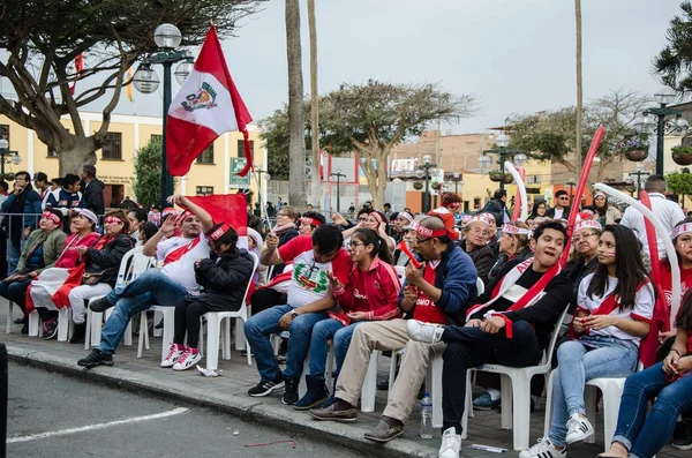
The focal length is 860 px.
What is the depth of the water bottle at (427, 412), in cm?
591.4
